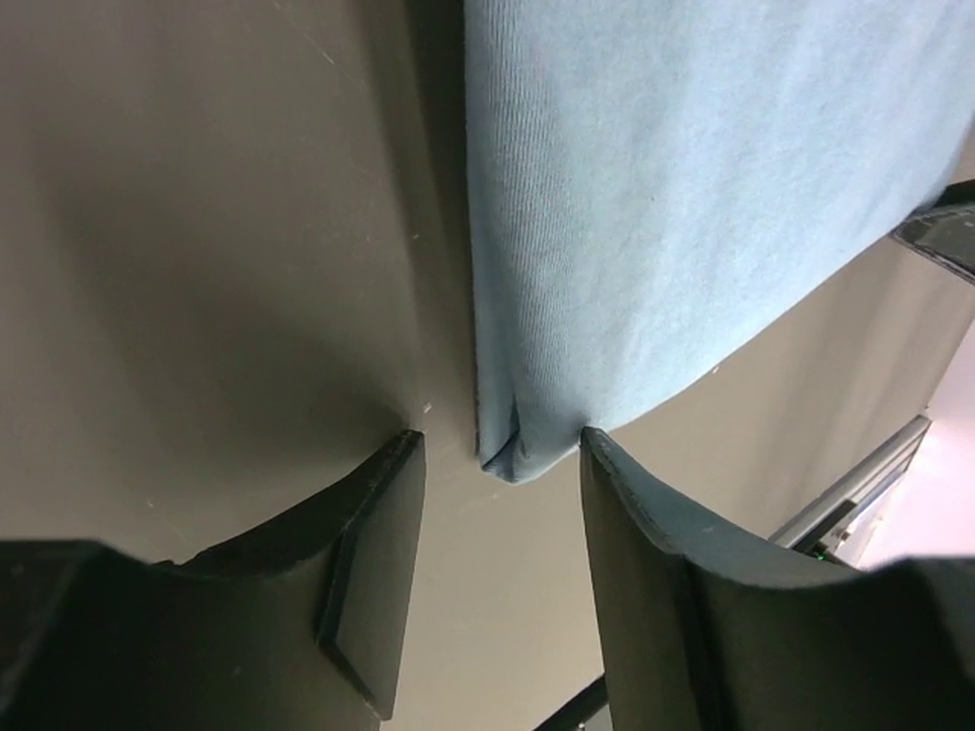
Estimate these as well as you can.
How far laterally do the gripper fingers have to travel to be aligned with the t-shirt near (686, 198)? Something like 4.4 centimetres to the right.
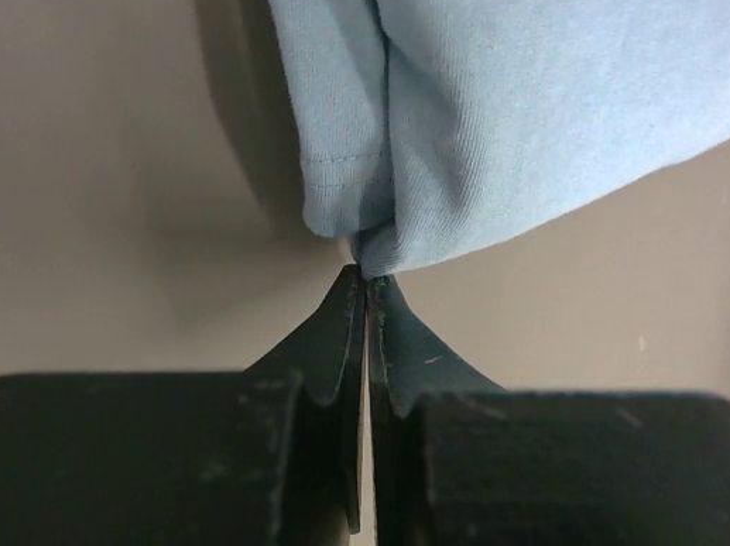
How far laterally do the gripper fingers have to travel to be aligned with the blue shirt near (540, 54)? Something like 3.6 centimetres to the right.
